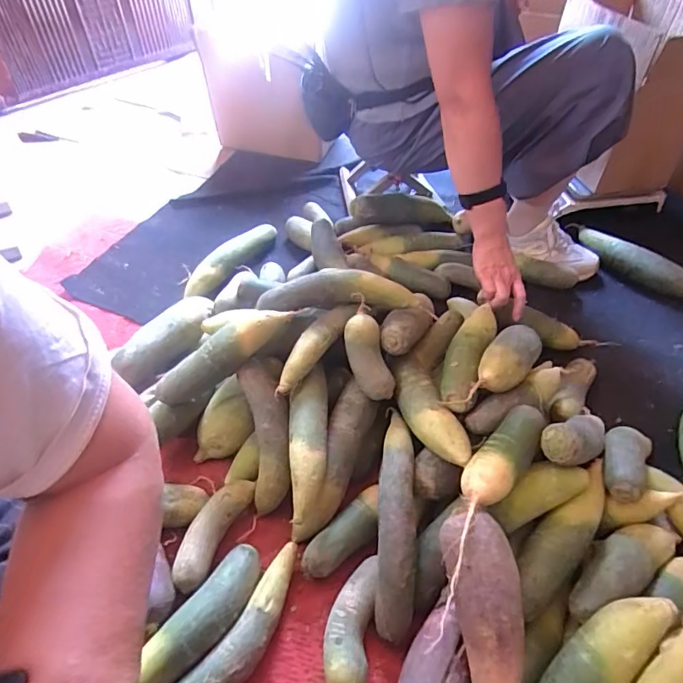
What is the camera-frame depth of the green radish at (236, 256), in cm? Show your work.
Edges: (183, 296), (273, 225)
Physical size across the line of sight ≈ 25.2 cm
Apparent size = √((273 − 183)² + (296 − 225)²) = 115 px
Focal length ≈ 480 px
Depth = focal length × physical size / apparent size = 480 × 25.2 / 115 = 105.2 cm
